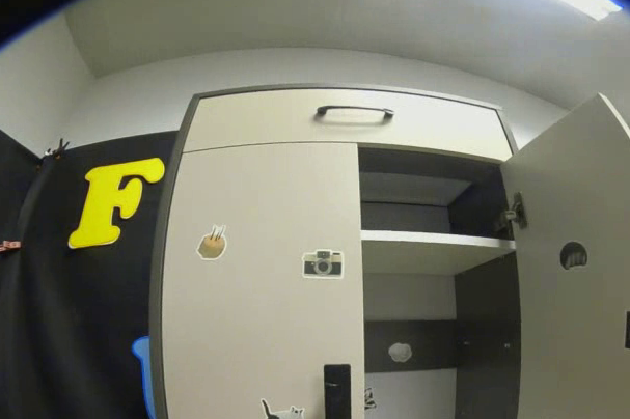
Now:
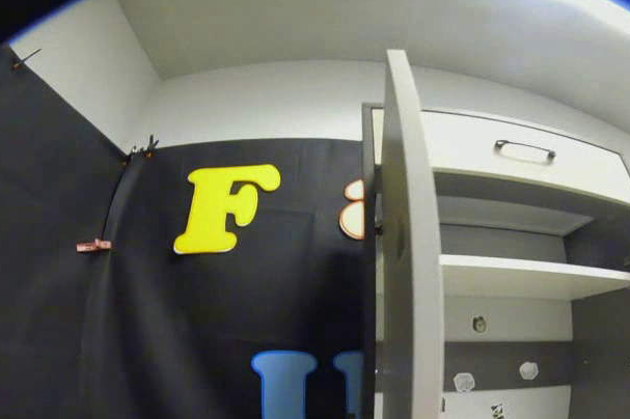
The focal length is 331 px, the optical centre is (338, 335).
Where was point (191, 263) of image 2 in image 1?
[82, 257]
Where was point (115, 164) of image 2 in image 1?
[29, 168]
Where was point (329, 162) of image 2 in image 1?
hidden
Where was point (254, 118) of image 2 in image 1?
[156, 112]
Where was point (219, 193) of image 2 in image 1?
[109, 189]
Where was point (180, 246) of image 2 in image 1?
[73, 241]
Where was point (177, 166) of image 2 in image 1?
[81, 165]
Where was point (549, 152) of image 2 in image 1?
[386, 112]
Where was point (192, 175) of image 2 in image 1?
[89, 174]
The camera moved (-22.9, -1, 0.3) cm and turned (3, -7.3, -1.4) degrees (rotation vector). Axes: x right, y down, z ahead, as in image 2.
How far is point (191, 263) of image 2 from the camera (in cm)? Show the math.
Match in image 1: (82, 257)
Lens distortion: too large to triangulate
Depth ≈ 80.6 cm
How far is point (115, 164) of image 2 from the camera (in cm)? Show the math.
Match in image 1: (29, 168)
Lens distortion: too large to triangulate
Depth ≈ 74.1 cm
